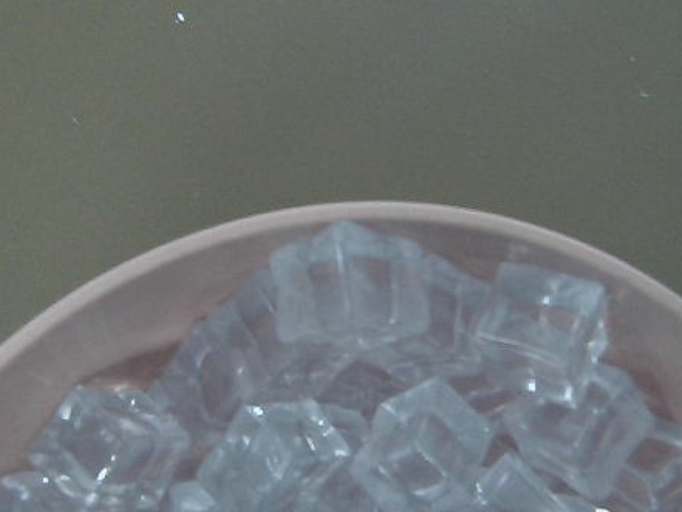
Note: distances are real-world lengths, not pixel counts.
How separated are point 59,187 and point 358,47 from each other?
106mm

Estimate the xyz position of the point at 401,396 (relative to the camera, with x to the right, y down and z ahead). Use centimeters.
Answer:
(1.4, 3.2, 16.0)

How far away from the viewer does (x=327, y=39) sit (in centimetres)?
24.2

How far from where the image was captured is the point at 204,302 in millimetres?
153

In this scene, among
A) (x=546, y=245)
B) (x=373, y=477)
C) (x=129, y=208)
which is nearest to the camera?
(x=546, y=245)

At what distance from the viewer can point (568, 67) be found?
0.243m

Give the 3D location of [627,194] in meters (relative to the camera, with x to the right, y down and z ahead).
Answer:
(0.096, -0.021, 0.237)

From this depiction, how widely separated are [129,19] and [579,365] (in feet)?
0.600

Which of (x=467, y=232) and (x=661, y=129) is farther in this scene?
(x=661, y=129)

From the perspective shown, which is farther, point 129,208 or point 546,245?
point 129,208

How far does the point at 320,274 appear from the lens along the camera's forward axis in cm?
13.5

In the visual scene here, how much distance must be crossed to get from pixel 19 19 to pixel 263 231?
160mm

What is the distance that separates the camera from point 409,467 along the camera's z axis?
0.158 m

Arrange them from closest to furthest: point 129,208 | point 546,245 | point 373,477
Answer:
point 546,245 → point 373,477 → point 129,208

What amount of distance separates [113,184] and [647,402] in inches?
6.65

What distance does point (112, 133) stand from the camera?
235 mm

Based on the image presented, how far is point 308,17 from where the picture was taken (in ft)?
0.798

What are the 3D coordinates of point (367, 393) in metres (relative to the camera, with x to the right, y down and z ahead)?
(0.006, 0.031, 0.160)

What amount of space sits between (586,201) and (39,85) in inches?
7.16

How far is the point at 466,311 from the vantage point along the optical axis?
144 millimetres

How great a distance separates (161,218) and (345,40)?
0.084 meters

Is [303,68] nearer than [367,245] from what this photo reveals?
No

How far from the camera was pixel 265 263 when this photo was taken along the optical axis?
14.2 cm
